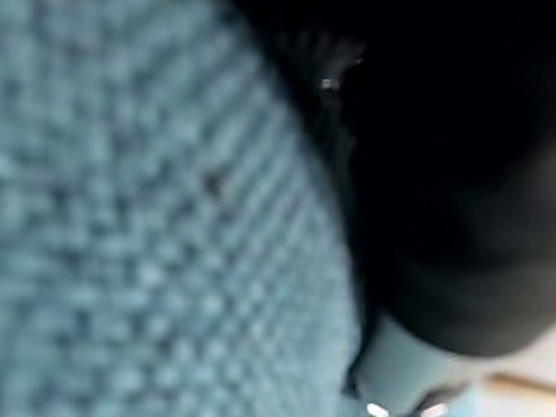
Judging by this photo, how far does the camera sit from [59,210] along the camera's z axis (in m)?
0.05

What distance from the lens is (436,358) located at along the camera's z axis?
0.09m

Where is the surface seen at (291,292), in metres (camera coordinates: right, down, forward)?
(0.002, 0.011, 0.070)

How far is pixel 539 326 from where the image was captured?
0.269 ft

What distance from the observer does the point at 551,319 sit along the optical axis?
0.264ft

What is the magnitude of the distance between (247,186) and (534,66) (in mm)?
33

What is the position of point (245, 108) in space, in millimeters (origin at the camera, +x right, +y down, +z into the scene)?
(-4, -11, 64)

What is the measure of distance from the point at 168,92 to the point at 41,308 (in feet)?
0.08

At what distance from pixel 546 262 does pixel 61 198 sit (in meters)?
0.06

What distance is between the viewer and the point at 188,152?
57 millimetres

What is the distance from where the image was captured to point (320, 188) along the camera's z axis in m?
0.08

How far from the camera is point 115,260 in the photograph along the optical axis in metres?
0.05

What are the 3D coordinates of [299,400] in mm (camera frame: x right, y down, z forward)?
(3, 26, 67)

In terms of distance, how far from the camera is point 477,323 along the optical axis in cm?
8.4

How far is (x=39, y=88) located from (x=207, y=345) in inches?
1.11

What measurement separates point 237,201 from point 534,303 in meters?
0.05

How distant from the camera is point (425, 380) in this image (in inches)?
3.75
